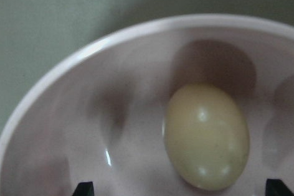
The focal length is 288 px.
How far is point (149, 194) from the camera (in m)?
0.17
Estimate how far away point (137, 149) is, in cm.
16.8
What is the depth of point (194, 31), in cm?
13.2
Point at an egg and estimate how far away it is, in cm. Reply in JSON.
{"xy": [205, 136], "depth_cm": 13.5}
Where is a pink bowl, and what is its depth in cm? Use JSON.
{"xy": [35, 123], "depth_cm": 12.9}
